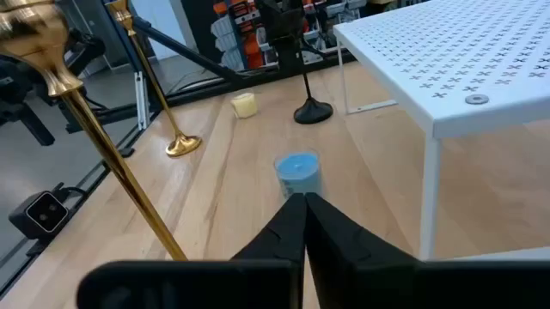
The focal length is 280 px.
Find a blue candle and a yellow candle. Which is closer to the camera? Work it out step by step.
Blue candle: at (298, 171), depth ~ 30.0 cm
Yellow candle: at (243, 102), depth ~ 54.4 cm
Depths: 30.0 < 54.4
Answer: blue candle
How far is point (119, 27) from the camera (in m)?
0.633
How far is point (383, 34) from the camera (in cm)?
29.0
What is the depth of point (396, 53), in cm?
23.0
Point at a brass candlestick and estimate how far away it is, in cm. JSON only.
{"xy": [33, 24], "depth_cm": 12.3}
